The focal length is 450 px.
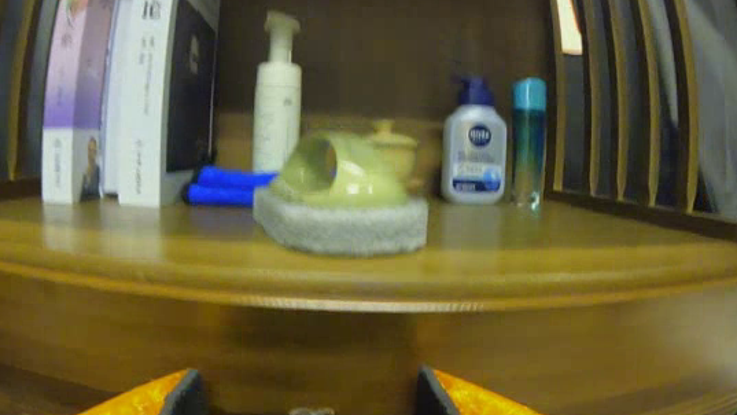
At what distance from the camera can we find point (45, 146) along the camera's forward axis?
272mm

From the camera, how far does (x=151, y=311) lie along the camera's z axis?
0.469ft

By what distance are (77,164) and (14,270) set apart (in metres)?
0.18

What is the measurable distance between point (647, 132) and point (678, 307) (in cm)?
21.7

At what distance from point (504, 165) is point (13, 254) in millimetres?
399

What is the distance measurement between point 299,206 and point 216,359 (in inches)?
3.42

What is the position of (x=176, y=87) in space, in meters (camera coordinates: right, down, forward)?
(-0.151, -0.110, 0.323)

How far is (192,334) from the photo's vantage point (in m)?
0.14

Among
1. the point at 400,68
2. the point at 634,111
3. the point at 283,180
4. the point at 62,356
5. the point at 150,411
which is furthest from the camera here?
the point at 400,68

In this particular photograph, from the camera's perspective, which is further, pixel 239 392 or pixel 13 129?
pixel 13 129

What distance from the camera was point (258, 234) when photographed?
0.23 m

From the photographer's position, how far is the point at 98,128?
0.31 m

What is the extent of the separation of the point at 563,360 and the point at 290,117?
0.32 meters

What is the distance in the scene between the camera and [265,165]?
38.3 cm

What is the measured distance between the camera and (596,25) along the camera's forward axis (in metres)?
0.39

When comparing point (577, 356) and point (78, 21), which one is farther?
point (78, 21)

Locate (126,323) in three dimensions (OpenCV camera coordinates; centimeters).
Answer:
(-8.7, 4.9, 14.2)

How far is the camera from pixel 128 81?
28.5cm

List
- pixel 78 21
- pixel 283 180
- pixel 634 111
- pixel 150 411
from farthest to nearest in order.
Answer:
1. pixel 634 111
2. pixel 78 21
3. pixel 283 180
4. pixel 150 411

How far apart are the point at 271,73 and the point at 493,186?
0.781ft

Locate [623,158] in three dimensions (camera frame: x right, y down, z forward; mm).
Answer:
(235, -49, 362)

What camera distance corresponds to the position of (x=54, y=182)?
277 mm
